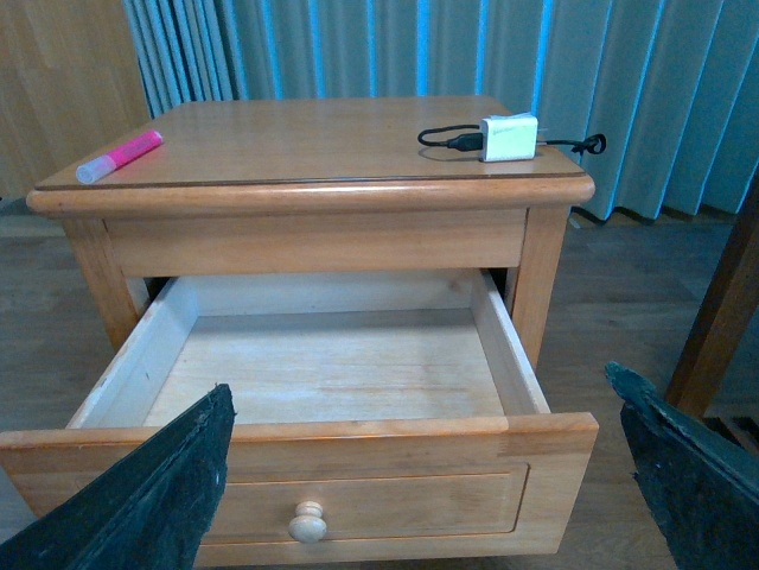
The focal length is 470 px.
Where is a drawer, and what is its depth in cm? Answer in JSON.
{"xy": [391, 406], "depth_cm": 44.1}
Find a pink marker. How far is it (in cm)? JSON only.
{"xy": [112, 160], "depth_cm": 41.7}
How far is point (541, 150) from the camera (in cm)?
46.1
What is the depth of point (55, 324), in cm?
106.8
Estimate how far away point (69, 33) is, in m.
1.261
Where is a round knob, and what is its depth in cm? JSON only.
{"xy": [306, 529], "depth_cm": 29.5}
